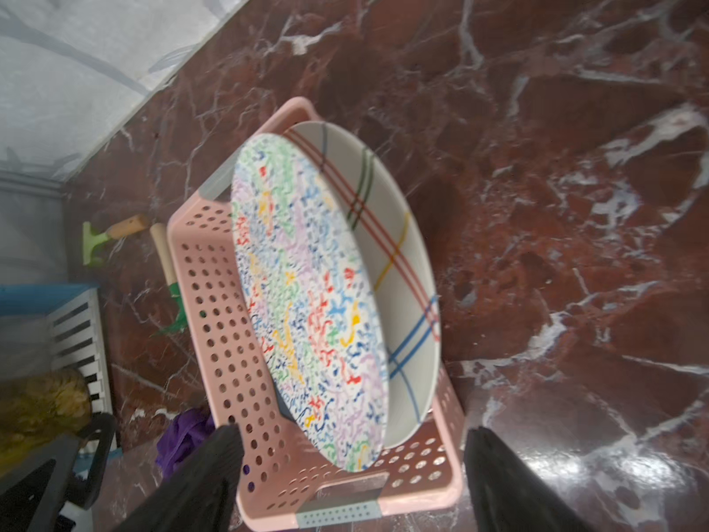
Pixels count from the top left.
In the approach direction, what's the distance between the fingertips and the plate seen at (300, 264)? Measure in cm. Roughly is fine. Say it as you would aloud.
fourteen centimetres

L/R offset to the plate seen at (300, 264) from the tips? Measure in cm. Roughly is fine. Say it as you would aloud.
left five centimetres

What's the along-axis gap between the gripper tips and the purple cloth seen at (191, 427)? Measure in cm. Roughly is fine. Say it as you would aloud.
twenty centimetres

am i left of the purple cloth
no

